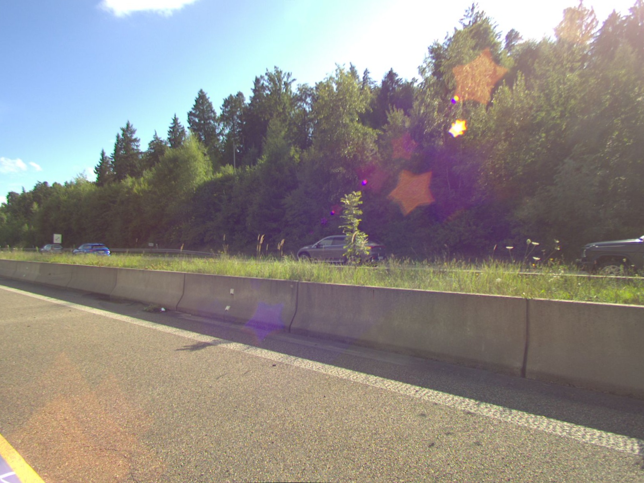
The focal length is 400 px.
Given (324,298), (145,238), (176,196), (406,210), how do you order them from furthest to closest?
(145,238)
(176,196)
(406,210)
(324,298)

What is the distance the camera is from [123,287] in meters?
10.7

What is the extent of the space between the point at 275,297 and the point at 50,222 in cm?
8287

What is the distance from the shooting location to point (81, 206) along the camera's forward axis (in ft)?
215

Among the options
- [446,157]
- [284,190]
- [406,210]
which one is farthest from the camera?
[284,190]

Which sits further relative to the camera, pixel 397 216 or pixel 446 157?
pixel 397 216

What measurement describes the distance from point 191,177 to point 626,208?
4009 cm

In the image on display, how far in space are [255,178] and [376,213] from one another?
14.9 meters

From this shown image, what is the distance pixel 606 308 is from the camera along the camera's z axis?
431 centimetres

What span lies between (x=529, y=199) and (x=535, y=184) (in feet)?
3.23

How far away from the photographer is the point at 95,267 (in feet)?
40.3

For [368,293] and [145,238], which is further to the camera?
[145,238]

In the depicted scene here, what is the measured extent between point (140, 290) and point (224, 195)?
122 feet

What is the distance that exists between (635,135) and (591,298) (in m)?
24.1

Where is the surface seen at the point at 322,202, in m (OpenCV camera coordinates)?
(0.02, -3.20, 34.17)

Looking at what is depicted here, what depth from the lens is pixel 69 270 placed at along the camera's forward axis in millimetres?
13496

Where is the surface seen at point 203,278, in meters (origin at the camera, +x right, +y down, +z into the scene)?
(-2.57, 0.78, 8.52)

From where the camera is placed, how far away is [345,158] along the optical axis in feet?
105

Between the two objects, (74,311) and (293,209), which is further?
(293,209)

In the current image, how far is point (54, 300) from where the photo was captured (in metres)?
10.8

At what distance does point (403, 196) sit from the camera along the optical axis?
28.6 metres

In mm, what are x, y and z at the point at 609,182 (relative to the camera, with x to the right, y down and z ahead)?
(15011, -2983, 22242)

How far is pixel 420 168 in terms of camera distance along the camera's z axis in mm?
28307
